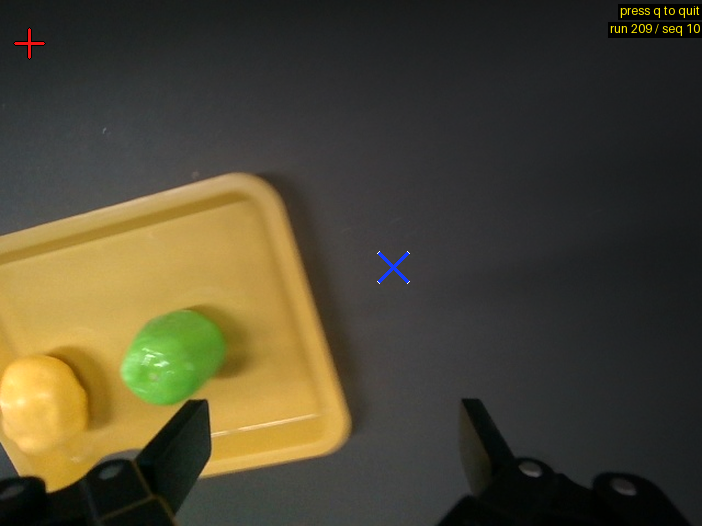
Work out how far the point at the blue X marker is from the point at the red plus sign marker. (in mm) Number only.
334

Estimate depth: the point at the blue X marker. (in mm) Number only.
362

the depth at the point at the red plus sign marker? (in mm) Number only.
324

